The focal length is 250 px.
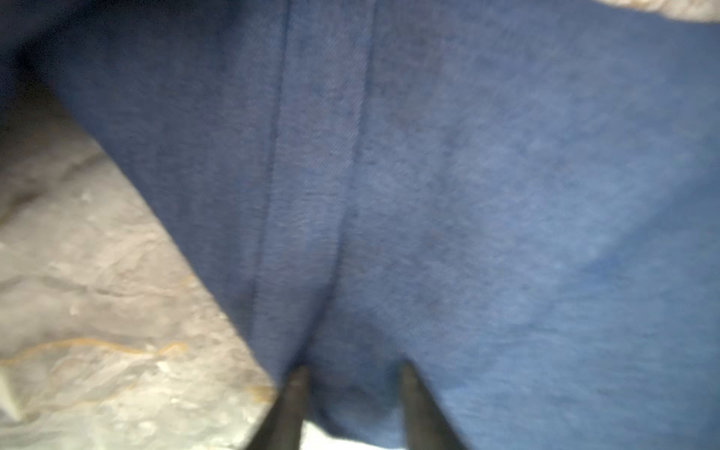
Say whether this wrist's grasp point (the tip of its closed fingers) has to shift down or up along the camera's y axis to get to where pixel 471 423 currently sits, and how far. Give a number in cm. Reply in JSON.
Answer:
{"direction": "down", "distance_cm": 2.6}

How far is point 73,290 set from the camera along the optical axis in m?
0.086

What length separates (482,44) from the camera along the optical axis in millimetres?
88

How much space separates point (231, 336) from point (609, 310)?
0.151 metres

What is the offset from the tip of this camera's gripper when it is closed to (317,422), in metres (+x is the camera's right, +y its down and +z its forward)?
(-0.014, 0.020, 0.003)

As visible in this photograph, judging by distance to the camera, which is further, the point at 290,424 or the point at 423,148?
the point at 423,148

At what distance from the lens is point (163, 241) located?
0.087 metres

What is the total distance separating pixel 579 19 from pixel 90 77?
0.162 meters

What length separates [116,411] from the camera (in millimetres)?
93

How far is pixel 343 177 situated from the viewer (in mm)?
88

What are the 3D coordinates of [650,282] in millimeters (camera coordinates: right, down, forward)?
(122, 20, 103)

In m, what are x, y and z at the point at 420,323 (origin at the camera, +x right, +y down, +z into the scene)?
(0.025, 0.033, 0.095)

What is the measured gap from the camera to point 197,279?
0.293 ft

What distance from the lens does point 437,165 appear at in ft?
0.298

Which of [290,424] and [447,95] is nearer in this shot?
[290,424]

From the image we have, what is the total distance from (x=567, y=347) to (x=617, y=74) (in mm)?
101

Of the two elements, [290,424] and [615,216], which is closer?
[290,424]

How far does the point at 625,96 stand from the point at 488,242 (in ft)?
0.237

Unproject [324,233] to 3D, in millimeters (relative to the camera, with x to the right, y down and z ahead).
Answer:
(-10, 1, 88)

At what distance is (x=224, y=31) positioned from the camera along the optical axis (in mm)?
79

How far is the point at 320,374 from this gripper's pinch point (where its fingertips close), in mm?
13

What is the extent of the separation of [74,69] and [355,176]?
0.090 metres

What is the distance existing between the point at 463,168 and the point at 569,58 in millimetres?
54

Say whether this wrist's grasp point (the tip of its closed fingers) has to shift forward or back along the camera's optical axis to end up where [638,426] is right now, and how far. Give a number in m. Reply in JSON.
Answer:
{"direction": "forward", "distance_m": 0.018}

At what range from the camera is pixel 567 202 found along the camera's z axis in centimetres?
9.4
